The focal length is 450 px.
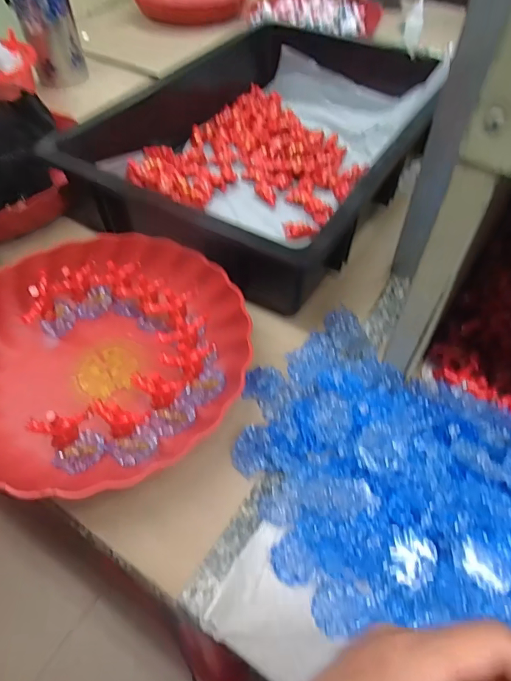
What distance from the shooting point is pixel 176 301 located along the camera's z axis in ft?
1.268

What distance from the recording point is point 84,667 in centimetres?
85.9

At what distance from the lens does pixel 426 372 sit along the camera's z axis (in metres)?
0.376

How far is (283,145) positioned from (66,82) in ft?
1.354

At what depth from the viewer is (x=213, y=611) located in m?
0.279

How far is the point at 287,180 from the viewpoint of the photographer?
0.538 meters

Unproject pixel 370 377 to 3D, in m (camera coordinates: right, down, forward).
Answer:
(0.090, 0.029, 0.355)

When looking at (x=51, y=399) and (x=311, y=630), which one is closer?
(x=311, y=630)

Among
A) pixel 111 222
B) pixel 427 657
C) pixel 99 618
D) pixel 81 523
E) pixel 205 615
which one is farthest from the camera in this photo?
pixel 99 618

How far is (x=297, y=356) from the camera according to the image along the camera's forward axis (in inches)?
15.45

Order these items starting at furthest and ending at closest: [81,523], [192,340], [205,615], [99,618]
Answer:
[99,618] > [192,340] > [81,523] > [205,615]

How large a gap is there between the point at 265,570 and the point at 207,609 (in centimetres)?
4.3

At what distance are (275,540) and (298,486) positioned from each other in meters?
0.040

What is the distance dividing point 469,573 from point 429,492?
0.164ft

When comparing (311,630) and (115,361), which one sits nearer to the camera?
(311,630)

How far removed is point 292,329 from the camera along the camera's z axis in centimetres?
43.2

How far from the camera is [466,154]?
211 millimetres

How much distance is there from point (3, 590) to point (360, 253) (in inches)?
38.59

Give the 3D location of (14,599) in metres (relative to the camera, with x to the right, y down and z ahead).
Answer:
(-0.489, 0.526, 0.916)

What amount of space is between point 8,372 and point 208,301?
178 millimetres

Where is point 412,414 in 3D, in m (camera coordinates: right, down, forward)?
(0.113, 0.054, 0.324)

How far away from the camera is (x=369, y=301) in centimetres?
43.4
